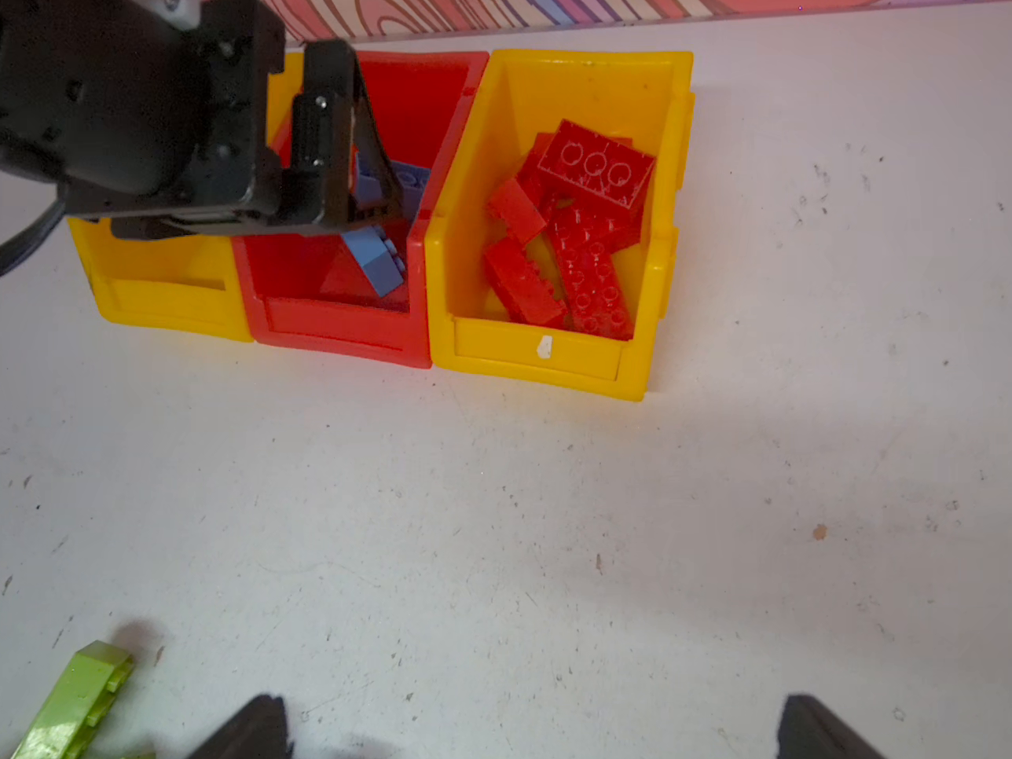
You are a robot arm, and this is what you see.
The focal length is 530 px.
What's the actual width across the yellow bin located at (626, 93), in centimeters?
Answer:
About 12.0 centimeters.
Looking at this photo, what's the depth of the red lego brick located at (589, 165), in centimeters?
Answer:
About 31.4 centimeters.
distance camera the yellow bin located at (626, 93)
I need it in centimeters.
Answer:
About 31.5 centimeters.
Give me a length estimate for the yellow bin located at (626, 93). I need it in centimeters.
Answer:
About 18.3 centimeters.
